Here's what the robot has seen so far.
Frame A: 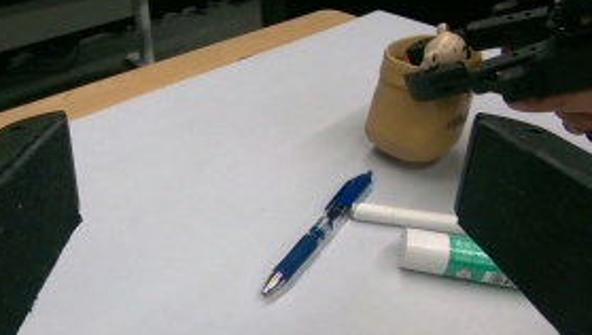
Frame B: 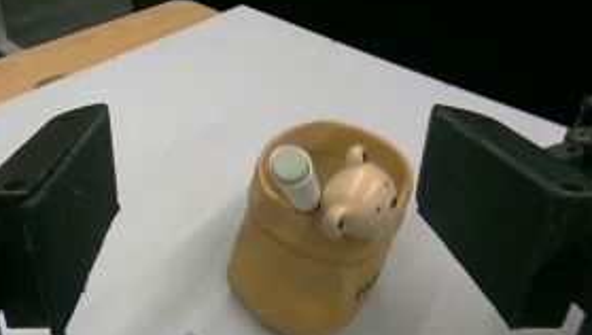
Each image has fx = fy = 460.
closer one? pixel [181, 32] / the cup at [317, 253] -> cup at [317, 253]
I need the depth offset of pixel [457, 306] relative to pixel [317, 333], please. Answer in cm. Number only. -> 4.7
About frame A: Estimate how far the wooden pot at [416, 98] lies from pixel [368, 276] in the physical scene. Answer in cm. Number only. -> 13.1
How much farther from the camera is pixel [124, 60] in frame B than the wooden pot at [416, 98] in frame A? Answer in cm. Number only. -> 6.5
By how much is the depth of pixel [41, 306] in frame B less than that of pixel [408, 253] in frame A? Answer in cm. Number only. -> 22.2
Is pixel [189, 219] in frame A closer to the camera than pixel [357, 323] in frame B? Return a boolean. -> False
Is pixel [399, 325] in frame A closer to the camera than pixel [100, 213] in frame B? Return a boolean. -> False
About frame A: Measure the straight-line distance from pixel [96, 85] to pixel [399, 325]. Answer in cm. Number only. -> 42.5
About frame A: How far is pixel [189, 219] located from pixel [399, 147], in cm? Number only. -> 17.2
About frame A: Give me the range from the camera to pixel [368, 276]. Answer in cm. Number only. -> 30.1
